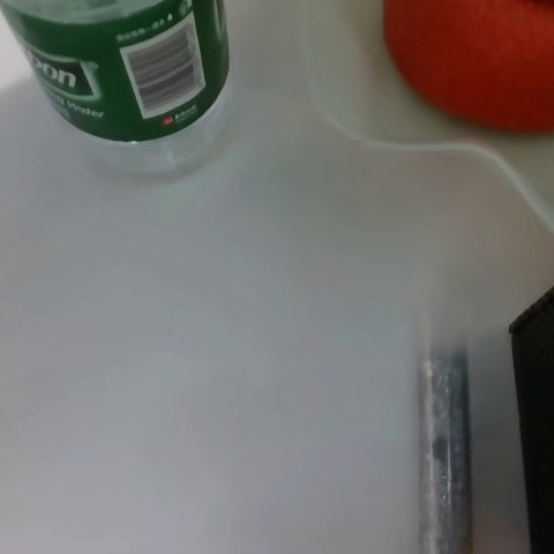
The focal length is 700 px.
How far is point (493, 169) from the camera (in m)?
0.234
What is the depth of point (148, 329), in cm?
21.9
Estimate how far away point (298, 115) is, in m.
0.243
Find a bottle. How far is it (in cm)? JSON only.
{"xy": [133, 72], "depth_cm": 17.9}
